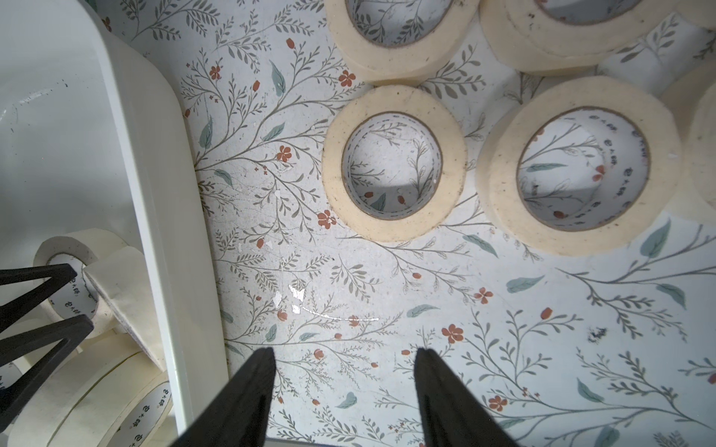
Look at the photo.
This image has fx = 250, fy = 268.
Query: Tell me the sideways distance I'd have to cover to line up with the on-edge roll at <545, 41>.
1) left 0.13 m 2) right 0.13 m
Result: 2
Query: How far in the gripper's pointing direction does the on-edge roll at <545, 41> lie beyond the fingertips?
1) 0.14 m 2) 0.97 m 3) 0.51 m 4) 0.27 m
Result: 1
